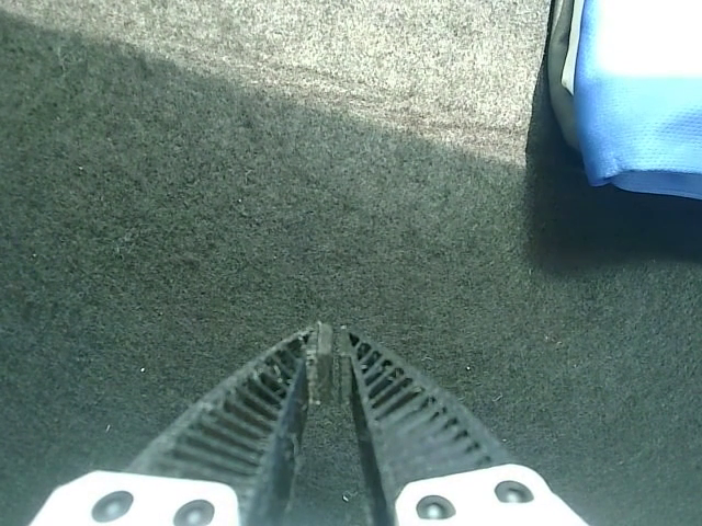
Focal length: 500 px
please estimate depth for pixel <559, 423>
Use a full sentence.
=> The range from the camera to pixel <559, 423> is 0.205 meters.
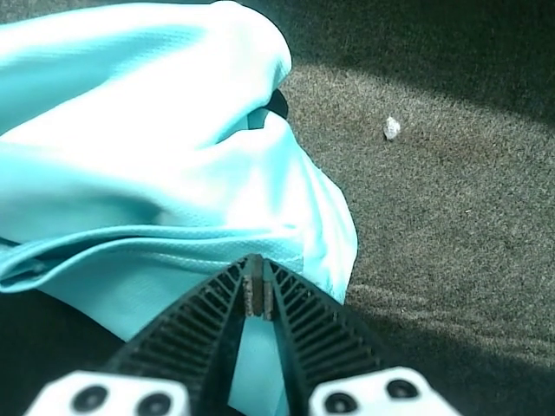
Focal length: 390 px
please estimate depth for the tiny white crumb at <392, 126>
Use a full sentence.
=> The range from the camera to the tiny white crumb at <392, 126> is 0.183 meters.
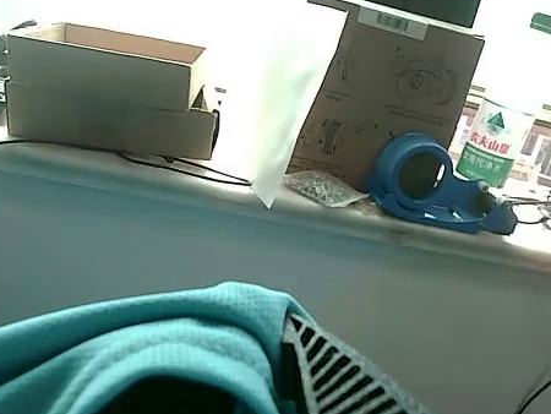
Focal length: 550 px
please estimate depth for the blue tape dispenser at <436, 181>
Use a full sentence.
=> The range from the camera to the blue tape dispenser at <436, 181> is 0.608 meters.
